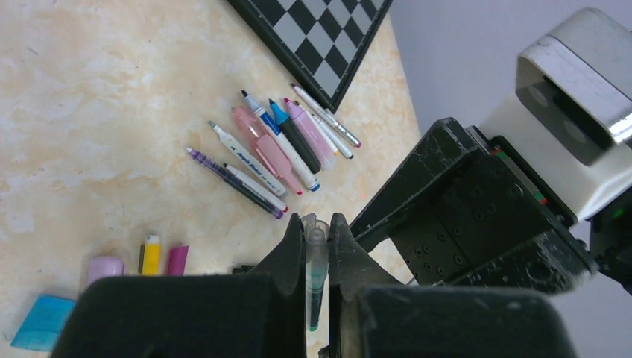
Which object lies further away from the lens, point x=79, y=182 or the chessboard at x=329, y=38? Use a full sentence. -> Of point x=79, y=182 and the chessboard at x=329, y=38, the one with the larger depth is the chessboard at x=329, y=38.
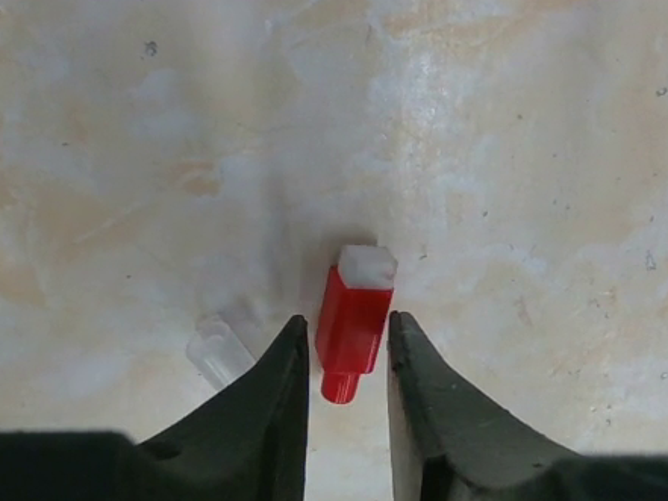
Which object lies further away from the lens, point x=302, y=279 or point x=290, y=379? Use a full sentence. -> Of point x=302, y=279 and point x=290, y=379, the one with the larger depth is point x=302, y=279.
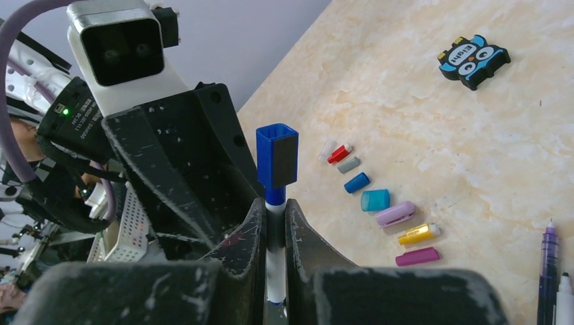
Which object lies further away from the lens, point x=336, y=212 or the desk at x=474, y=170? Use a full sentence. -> Of point x=336, y=212 and the desk at x=474, y=170, the one with the larger depth is point x=336, y=212.
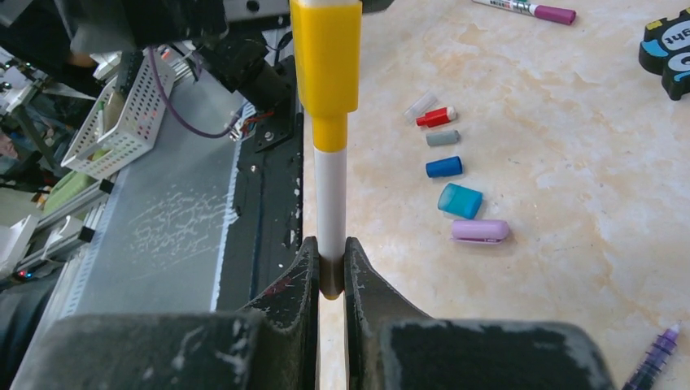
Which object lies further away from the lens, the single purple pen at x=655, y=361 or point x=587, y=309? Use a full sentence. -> Of the single purple pen at x=655, y=361 and point x=587, y=309, the one with the larger depth is point x=587, y=309.
